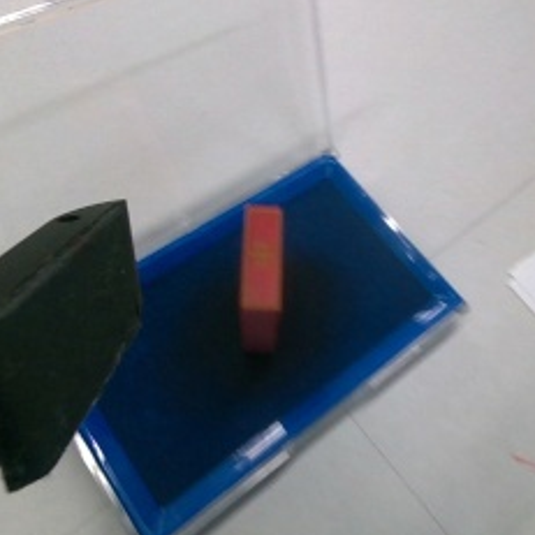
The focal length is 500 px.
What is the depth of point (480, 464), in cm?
17.9
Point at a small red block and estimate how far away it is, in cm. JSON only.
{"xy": [262, 276], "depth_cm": 14.5}
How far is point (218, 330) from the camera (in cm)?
17.3
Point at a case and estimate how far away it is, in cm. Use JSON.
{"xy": [181, 422], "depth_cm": 15.9}
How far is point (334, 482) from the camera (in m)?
0.17
